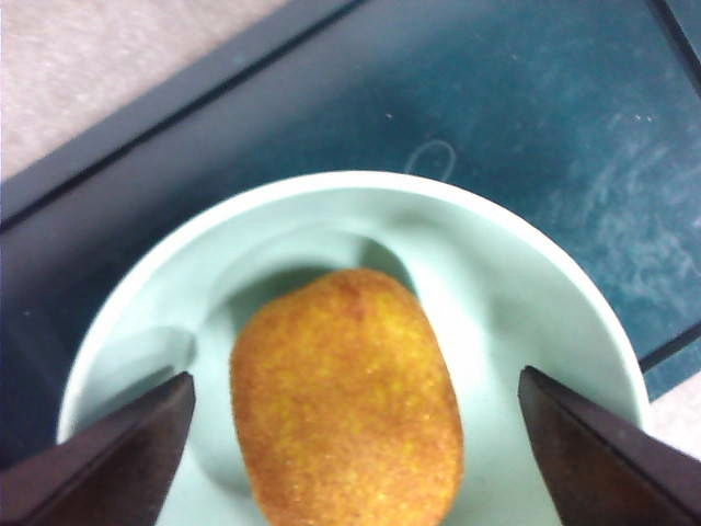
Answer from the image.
depth to the teal-green bowl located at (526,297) (meters) = 0.124
L/R of the teal-green bowl w.r.t. gripper = right
the teal-green bowl height off gripper centerline, wrist view (meters; positive means up) = 0.020
sideways offset of the orange-brown fruit from fingertips (meters; use signs: + is left) = 0.004
the orange-brown fruit depth (meters) = 0.109
